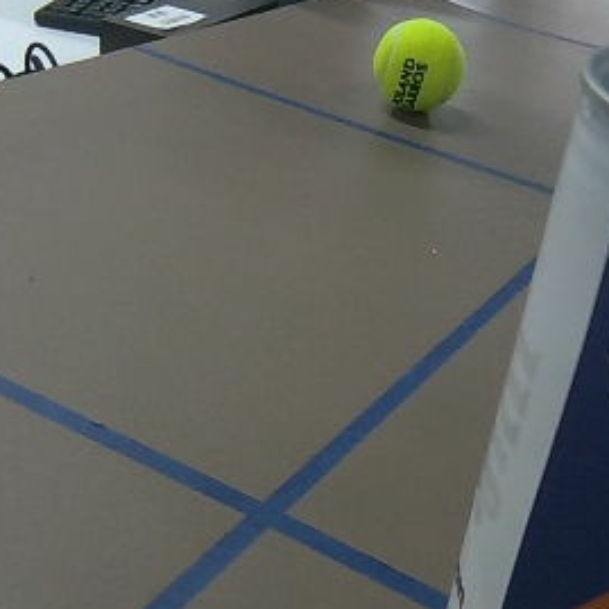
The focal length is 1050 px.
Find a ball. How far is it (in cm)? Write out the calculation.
Location: (417, 55)
Edges: (419, 19), (419, 112)
Size in the image = 112 - 19 = 93 px
Physical size ≈ 6.8 cm
Distance from the camera = focal length × physical size / size in the image = 1050 × 6.8 / 93 = 76.8 cm
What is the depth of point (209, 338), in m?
0.491
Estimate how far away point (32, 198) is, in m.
0.585
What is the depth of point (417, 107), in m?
0.794
